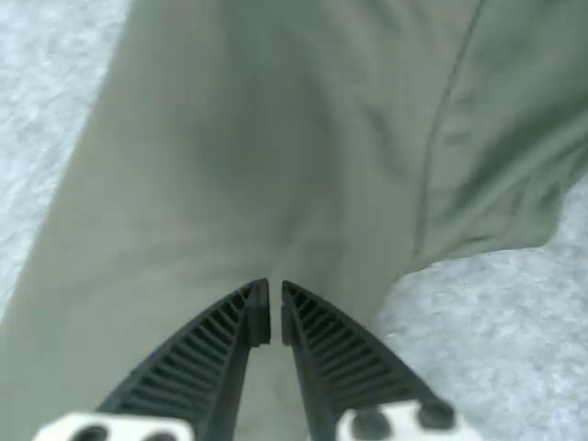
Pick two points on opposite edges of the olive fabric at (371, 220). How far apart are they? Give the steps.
Real size ~ 23.2 cm
Edge pixels: (45, 220), (556, 220)
Size in pixels = 556 - 45 = 511 px
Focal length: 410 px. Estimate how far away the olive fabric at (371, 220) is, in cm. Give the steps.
Distance = focal length * real size / size in pixels = 410 * 23.2 / 511 = 18.6 cm
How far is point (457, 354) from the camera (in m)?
0.184
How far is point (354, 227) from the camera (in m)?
0.184
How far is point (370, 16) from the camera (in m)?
0.175
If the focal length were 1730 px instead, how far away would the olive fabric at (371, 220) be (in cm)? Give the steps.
Distance = focal length * real size / size in pixels = 1730 * 23.2 / 511 = 78.5 cm
